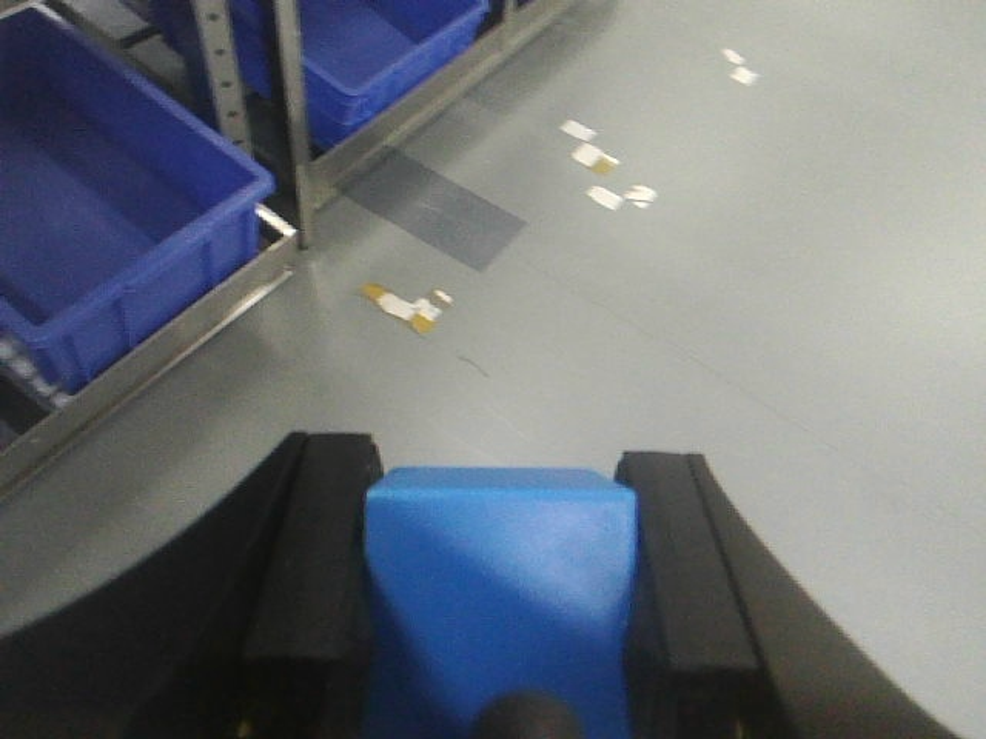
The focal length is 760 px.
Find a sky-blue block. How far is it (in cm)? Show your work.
Location: (501, 568)
Endpoints: (499, 693), (501, 469)
Apparent size = sqrt((501 - 499)^2 + (693 - 469)^2) = 224 px
True size ≈ 3.0 cm
Distance from the camera = focal length * true size / apparent size = 760 * 3.0 / 224 = 10.2 cm
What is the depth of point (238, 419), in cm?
120.0
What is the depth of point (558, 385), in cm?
131.7
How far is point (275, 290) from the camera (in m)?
1.31
